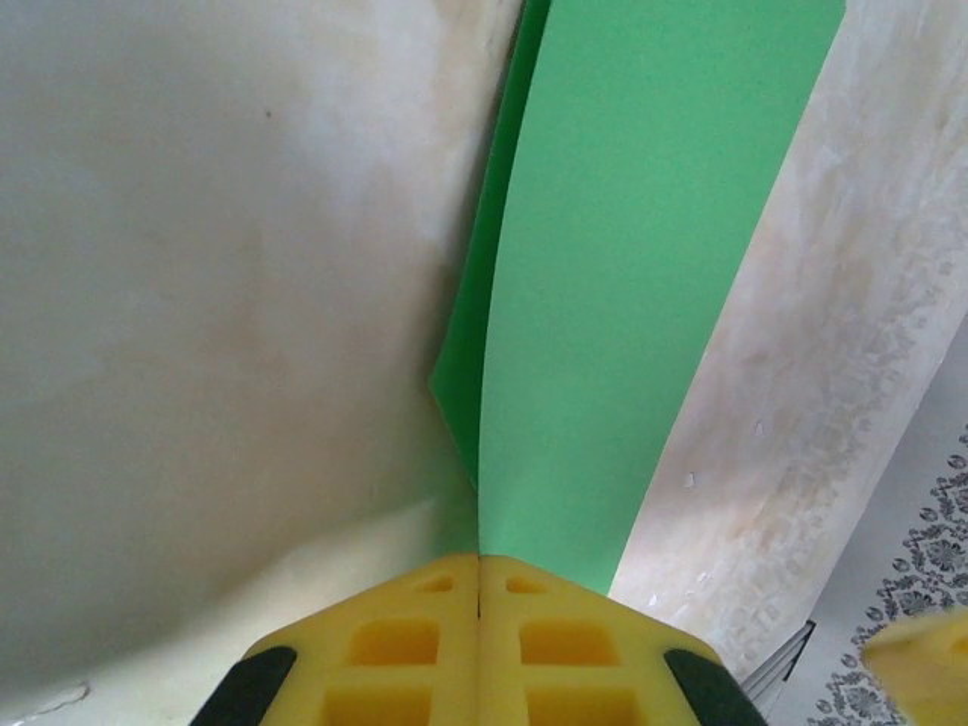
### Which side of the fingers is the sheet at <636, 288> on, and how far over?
Right 3.3 cm.

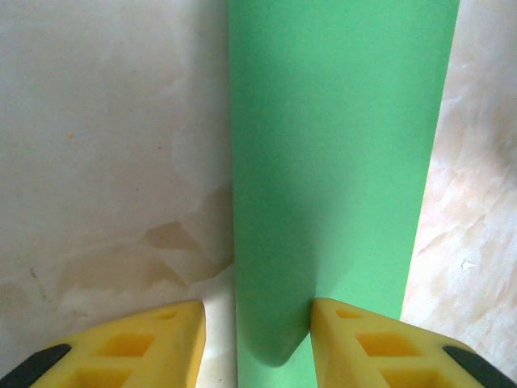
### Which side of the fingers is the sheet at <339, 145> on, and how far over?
Right 2.4 cm.

